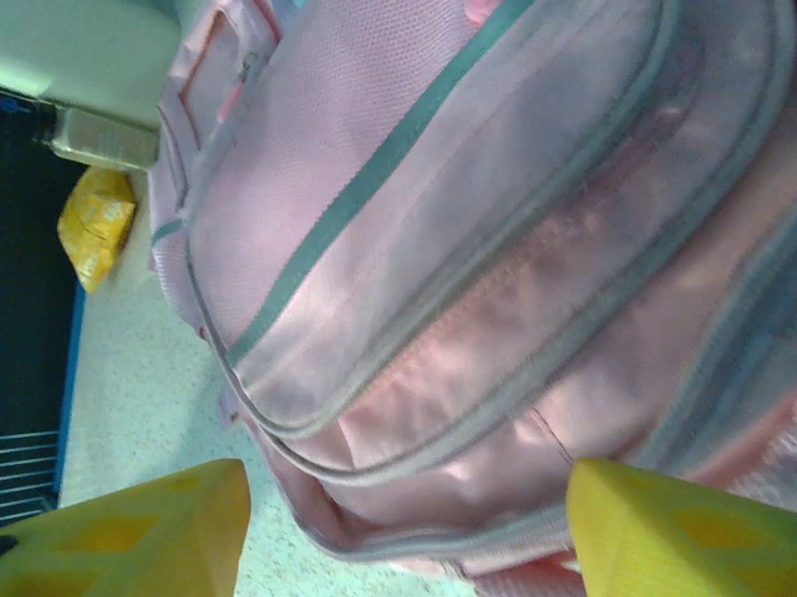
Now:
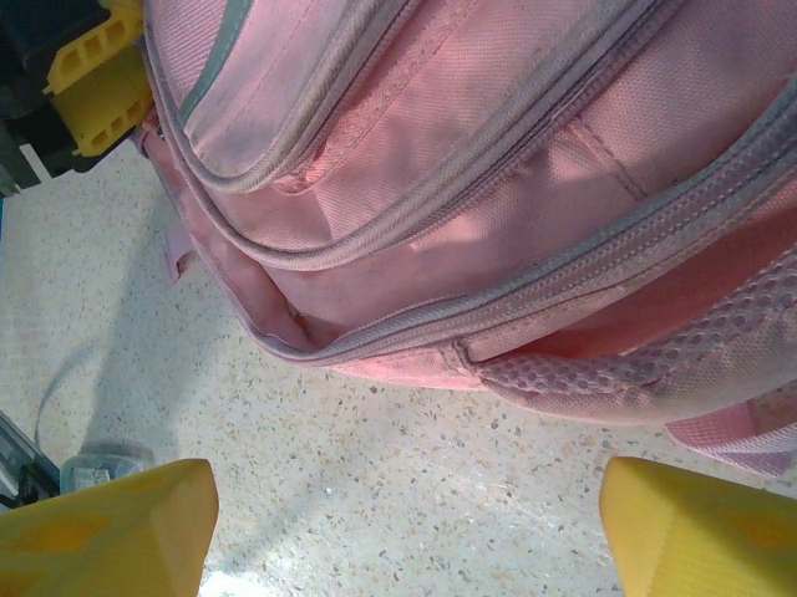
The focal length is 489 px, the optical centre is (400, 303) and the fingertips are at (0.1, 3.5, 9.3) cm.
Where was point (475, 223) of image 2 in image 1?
[462, 465]
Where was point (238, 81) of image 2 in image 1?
[280, 348]
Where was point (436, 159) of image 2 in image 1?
[429, 431]
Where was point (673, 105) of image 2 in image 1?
[590, 409]
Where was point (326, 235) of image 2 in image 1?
[349, 460]
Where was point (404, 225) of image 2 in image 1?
[409, 469]
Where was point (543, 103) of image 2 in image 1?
[500, 409]
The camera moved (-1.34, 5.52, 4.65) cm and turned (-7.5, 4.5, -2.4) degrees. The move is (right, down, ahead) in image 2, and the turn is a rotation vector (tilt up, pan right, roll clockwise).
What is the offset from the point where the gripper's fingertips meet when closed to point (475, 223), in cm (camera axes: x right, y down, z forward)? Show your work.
In image 1: (462, 465)
Lens distortion: small
With the camera's turn undone = (462, 465) rotated by (7.5, -4.5, 2.4) degrees = (417, 397)
Disparity in y = 397 - 223 = 174 px
Pixels from centre = 397 - 303 = 94 px
Depth = (focal length * move down - pixels from centre * move ahead) / disparity = (489 * 5.52 - 94 * 4.65) / 174 = (2699.28 - 437.1) / 174 = 2262.18 / 174 = 13.0 cm
Right of the camera = (x - centre x) * depth / focal length = (475 - 400) * 13.0 / 489 = 2.0 cm
Down from the camera = (y - centre y) * depth / focal length = (223 - 303) * 13.0 / 489 = -2.1 cm
From the fingertips = (right, down, depth) - fingertips = (2.0, -2.1, 13.0) - (0.1, 3.5, 9.3) = (1.9, -5.6, 3.7) cm
Between the fingers? no
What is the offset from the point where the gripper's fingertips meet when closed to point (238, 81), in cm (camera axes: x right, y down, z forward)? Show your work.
In image 1: (280, 348)
Lens distortion: small
With the camera's turn undone = (280, 348) rotated by (7.5, -4.5, 2.4) degrees = (238, 278)
Disparity in y = 278 - 81 = 197 px
Pixels from centre = 278 - 303 = -25 px
Depth = (focal length * move down - pixels from centre * move ahead) / disparity = (489 * 5.52 - (-25) * 4.65) / 197 = (2699.28 - (-116.25)) / 197 = 2815.53 / 197 = 14.3 cm
Right of the camera = (x - centre x) * depth / focal length = (238 - 400) * 14.3 / 489 = -4.7 cm
Down from the camera = (y - centre y) * depth / focal length = (81 - 303) * 14.3 / 489 = -6.5 cm
From the fingertips = (right, down, depth) - fingertips = (-4.7, -6.5, 14.3) - (0.1, 3.5, 9.3) = (-4.8, -10.0, 5.0) cm
Between the fingers? no
